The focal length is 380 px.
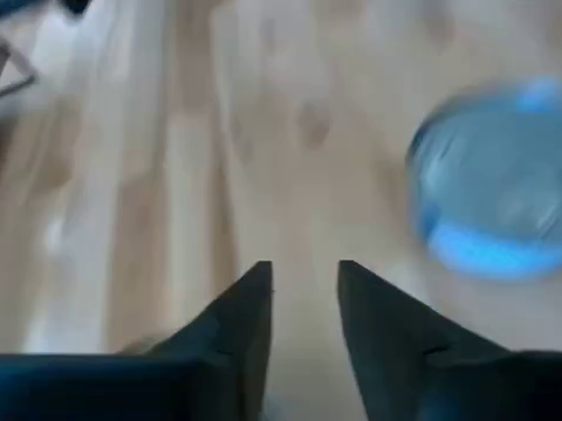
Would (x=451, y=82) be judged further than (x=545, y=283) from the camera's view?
Yes

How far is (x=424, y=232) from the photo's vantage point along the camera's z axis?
18.7 centimetres

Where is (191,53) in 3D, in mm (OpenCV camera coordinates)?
(-82, -144, 346)

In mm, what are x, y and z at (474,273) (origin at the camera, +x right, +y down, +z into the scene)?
(91, 29, 179)

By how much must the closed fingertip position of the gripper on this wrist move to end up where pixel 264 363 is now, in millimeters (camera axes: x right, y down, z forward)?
(-12, 13, -27)

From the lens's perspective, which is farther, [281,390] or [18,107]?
[18,107]

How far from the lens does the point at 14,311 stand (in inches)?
9.64

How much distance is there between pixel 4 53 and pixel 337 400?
0.437 metres

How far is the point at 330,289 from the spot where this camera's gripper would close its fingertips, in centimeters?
8.9

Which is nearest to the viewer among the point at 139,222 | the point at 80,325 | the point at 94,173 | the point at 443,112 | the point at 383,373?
the point at 383,373

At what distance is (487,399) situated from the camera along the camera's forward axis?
0.045 meters

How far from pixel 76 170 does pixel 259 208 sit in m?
0.171

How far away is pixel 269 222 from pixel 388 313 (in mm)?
156

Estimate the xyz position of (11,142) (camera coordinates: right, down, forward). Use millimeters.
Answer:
(-257, -65, 354)

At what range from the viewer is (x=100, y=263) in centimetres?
24.6

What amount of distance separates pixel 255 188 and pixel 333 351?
0.362 feet

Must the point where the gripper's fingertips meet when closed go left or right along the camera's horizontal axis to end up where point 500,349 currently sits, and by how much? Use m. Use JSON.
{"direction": "right", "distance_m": 0.027}

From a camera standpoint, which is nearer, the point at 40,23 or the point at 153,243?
the point at 153,243

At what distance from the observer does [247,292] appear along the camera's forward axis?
3.24 inches

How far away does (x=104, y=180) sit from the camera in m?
0.287

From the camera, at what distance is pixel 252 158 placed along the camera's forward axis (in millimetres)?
256

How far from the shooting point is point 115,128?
31.9 cm

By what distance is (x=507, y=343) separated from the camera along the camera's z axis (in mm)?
161

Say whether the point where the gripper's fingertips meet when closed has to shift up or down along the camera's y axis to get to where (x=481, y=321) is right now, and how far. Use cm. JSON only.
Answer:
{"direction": "down", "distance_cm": 2.9}

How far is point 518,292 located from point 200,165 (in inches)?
7.93

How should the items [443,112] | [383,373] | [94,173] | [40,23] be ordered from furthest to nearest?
1. [40,23]
2. [94,173]
3. [443,112]
4. [383,373]

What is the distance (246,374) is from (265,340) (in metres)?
0.021
